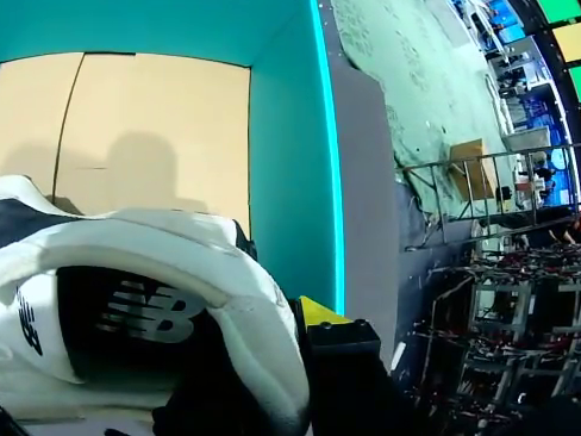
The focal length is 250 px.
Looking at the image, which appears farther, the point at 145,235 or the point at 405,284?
the point at 405,284

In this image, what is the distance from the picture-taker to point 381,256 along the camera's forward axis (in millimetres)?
385

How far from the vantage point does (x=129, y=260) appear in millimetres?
62

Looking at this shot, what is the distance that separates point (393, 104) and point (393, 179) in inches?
67.38

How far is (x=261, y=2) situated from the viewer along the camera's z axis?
167 millimetres

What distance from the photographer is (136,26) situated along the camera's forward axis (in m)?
0.160

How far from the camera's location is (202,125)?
24.3 cm

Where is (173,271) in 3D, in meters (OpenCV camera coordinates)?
(-0.033, 0.015, 0.065)

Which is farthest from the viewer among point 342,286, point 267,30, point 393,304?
point 393,304

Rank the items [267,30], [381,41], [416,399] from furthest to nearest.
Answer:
[381,41], [416,399], [267,30]

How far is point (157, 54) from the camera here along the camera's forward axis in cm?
21.2

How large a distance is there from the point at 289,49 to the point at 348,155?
0.646 feet

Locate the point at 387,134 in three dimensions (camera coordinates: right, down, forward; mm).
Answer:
(178, -151, 417)

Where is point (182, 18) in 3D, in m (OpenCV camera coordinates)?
(-0.102, -0.190, 0.169)

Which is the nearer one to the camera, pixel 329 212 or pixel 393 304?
pixel 329 212

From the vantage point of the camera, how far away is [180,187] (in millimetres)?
230

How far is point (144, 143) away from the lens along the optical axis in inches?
8.32

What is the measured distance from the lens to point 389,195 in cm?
40.5

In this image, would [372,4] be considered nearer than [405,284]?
No

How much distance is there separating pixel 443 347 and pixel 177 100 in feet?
8.075

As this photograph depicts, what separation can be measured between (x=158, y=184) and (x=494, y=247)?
4.604 metres

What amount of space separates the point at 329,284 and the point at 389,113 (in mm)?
1914

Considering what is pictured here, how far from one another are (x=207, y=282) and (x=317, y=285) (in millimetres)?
112
